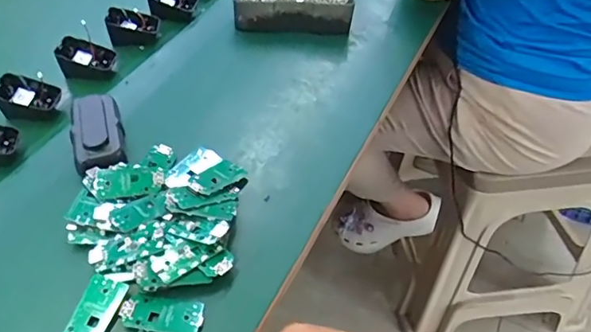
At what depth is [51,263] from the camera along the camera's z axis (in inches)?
16.21

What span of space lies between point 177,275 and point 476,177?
1.997 ft

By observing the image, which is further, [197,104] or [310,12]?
[310,12]

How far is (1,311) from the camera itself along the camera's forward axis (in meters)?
0.386

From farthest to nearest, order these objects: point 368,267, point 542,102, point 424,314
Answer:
point 368,267, point 424,314, point 542,102

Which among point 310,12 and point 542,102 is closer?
point 310,12

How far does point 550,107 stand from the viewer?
2.456 feet

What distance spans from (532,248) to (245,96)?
3.423 ft

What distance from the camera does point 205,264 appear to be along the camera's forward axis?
41.5 cm

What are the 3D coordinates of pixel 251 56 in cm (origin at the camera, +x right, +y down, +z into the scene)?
(-5.8, -14.4, 64.6)

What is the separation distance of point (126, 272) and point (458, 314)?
829 mm

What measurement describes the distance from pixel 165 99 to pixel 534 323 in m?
1.013

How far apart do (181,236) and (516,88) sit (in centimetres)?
55.6

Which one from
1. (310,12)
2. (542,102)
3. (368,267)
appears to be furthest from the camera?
(368,267)

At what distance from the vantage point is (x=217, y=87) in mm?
582

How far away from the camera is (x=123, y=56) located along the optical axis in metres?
0.664

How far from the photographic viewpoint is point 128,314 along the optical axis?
39.0 centimetres

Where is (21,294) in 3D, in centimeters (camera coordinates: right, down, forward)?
(-22.4, 10.5, 39.5)

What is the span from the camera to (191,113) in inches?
21.32

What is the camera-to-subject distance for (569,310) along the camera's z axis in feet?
3.675

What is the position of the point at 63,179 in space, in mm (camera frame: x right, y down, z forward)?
(-231, 14, 480)

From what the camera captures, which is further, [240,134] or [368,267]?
[368,267]

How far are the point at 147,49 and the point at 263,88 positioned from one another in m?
0.183
